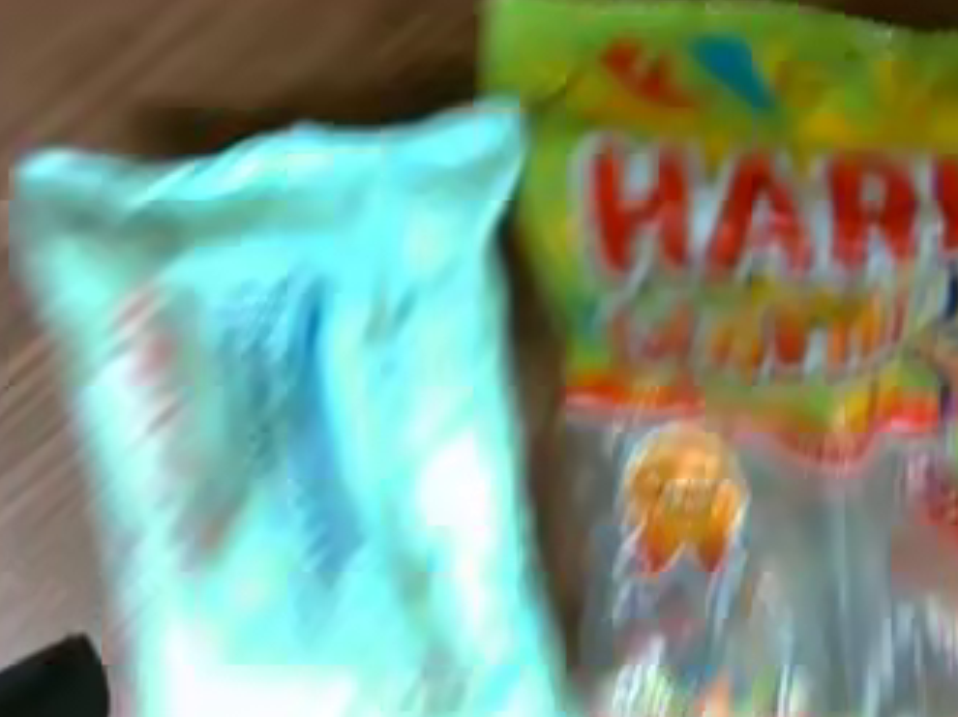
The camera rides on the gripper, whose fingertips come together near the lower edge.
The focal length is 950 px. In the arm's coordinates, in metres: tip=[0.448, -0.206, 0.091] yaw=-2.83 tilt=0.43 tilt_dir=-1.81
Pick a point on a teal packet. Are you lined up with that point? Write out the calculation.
Teal packet: at (265, 280)
Where the gripper would land: (457, 516)
Error right in the image: about -0.032 m
Error up in the image: about 0.042 m
Image right, in the arm's axes = (cos(yaw), sin(yaw)) = (cos(-2.83), sin(-2.83)) = (-0.952, -0.307)
Image up, in the arm's axes = (-sin(yaw), cos(yaw)) = (0.307, -0.952)
Move = error right * image right + error up * image up = -0.032 * (-0.952, -0.307) + 0.042 * (0.307, -0.952) = (0.043, -0.030) m
Target = tip + move = (0.448, -0.206) + (0.043, -0.030) = (0.491, -0.236) m
Length of the move = sqrt(0.043^2 + (-0.030)^2) = 0.052 m
Lined up (within 0.02 m)? 0.052 >= 0.02, so no
